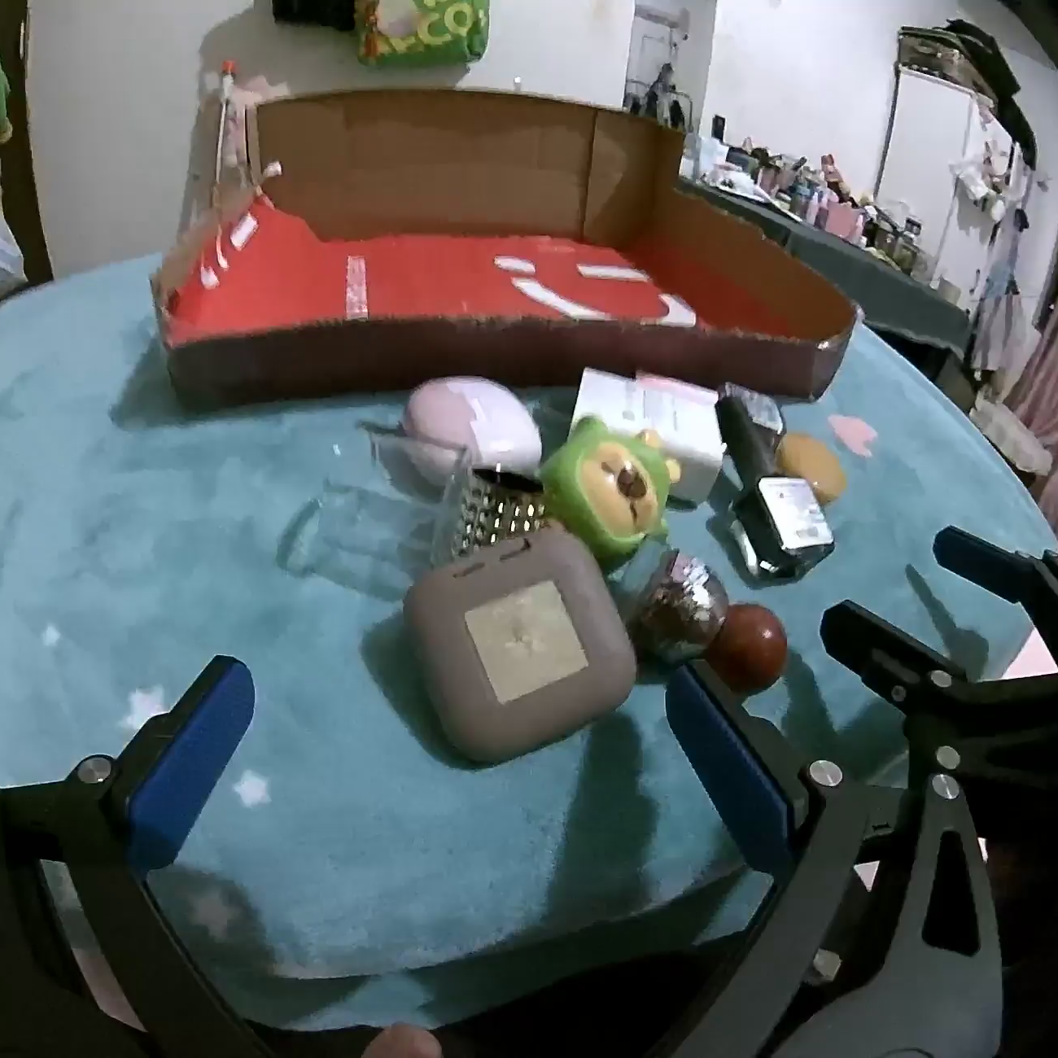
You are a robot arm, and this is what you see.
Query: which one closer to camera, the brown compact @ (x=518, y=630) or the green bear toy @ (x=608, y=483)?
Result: The brown compact.
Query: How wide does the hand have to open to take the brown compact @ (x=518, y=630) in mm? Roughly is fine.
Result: About 47 mm.
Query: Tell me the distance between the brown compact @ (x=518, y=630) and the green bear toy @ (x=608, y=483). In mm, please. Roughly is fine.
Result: About 54 mm.
